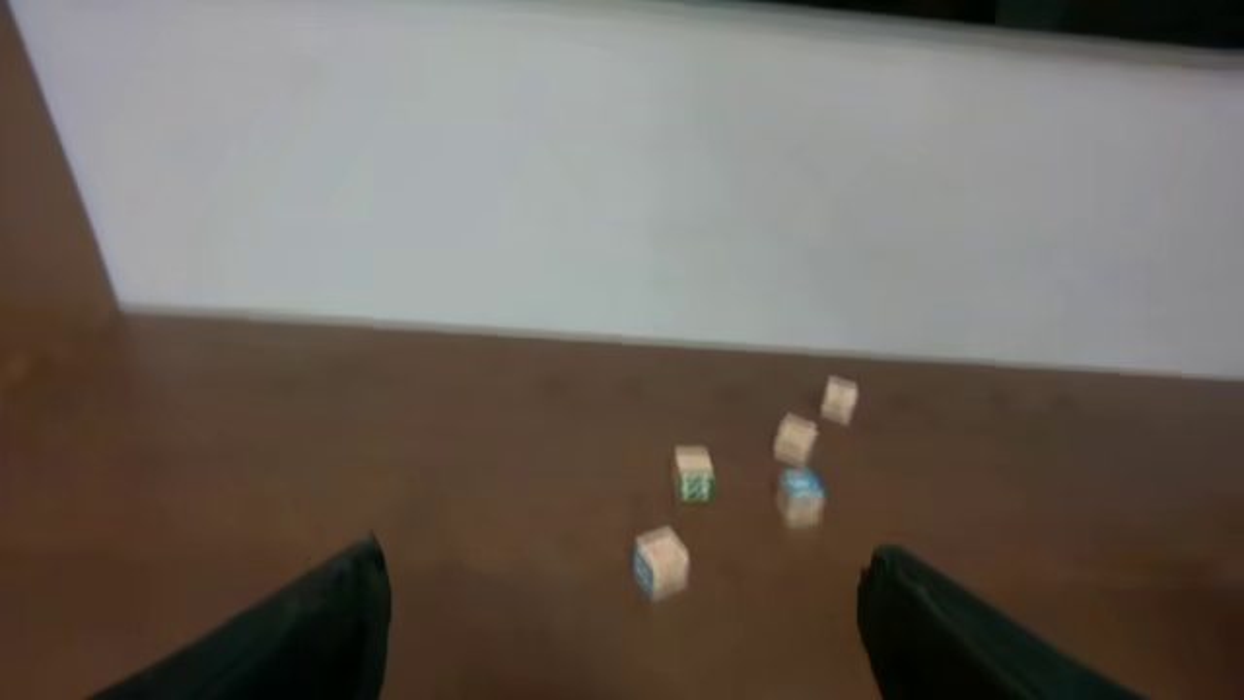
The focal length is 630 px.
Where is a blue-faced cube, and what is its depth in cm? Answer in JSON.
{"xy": [692, 465], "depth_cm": 54.4}
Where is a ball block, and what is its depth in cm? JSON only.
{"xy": [797, 428], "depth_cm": 60.2}
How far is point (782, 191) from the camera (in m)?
0.682
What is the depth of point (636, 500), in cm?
54.6
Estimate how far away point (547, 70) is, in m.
0.616
